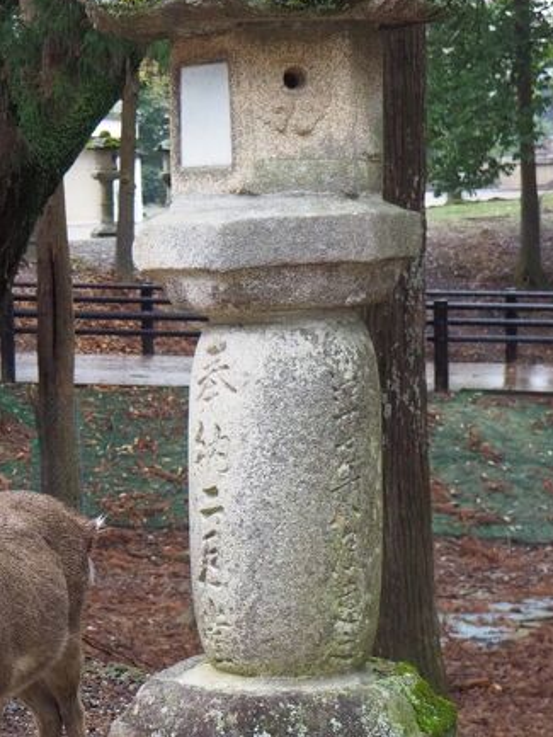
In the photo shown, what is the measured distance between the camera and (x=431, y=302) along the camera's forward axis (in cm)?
1999

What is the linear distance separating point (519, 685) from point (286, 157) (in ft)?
22.6

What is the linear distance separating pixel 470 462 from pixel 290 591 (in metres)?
12.1

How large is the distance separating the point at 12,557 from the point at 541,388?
13.1 meters

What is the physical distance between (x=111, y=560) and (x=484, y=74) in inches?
426

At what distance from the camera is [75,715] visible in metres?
7.02

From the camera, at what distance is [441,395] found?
1866 cm

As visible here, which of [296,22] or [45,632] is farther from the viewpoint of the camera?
[45,632]

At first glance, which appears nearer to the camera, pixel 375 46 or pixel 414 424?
pixel 375 46

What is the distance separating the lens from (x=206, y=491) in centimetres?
542

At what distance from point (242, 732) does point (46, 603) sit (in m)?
1.51

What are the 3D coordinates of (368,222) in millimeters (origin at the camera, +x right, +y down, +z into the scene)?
(256, -408, 5347)

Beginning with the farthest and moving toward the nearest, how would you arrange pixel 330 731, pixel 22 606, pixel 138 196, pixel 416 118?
pixel 138 196, pixel 416 118, pixel 22 606, pixel 330 731

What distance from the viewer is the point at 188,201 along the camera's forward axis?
218 inches

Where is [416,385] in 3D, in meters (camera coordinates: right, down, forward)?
(0.66, 0.08, 9.05)

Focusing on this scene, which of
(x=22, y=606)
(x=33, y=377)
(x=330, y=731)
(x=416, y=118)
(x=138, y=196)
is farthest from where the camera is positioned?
(x=138, y=196)

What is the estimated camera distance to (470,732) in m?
10.4

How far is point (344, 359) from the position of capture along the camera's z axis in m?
5.41

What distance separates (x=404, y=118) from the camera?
9.01 meters

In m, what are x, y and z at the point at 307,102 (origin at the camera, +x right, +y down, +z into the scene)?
(0.09, -0.76, 5.48)

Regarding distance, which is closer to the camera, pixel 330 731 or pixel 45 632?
pixel 330 731

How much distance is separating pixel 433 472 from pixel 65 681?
10247 millimetres

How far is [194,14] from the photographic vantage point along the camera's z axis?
537cm
